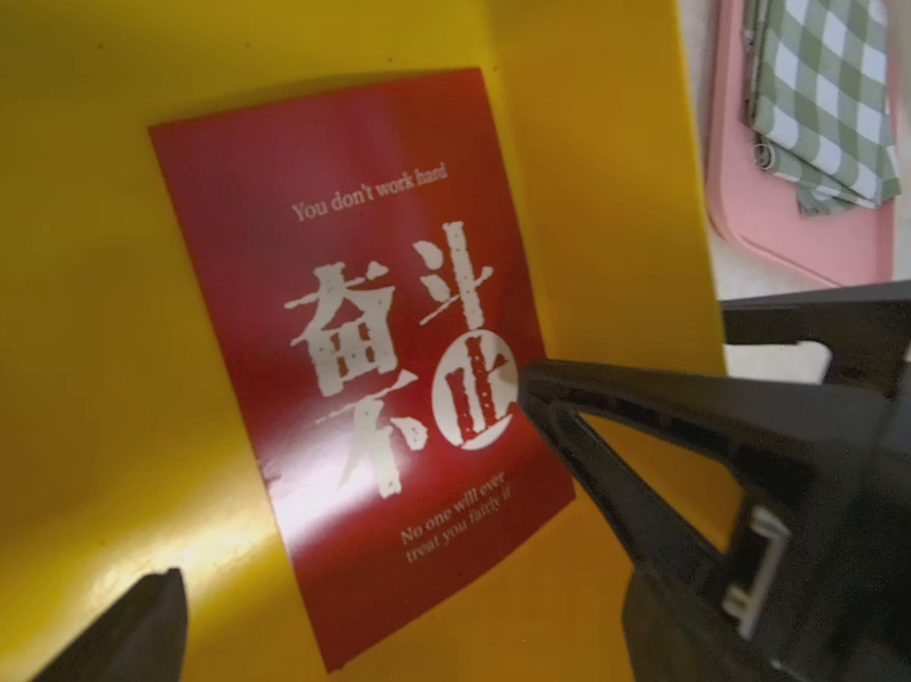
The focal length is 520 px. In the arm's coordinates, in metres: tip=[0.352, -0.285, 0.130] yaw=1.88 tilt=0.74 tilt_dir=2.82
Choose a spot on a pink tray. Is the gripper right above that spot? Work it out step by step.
Pink tray: at (836, 248)
Going straight down, the gripper lands at: (316, 525)
Error right in the image: about 0.422 m
Error up in the image: about 0.109 m
Image right, in the arm's axes = (cos(yaw), sin(yaw)) = (cos(1.88), sin(1.88)) = (-0.304, 0.953)
Image up, in the arm's axes = (-sin(yaw), cos(yaw)) = (-0.953, -0.304)
Move = error right * image right + error up * image up = 0.422 * (-0.304, 0.953) + 0.109 * (-0.953, -0.304) = (-0.232, 0.369) m
Goal = tip + move = (0.352, -0.285) + (-0.232, 0.369) = (0.120, 0.084) m
Distance to move = sqrt((-0.232)^2 + 0.369^2) = 0.436 m
Lined up (within 0.02 m)? 0.436 >= 0.02, so no
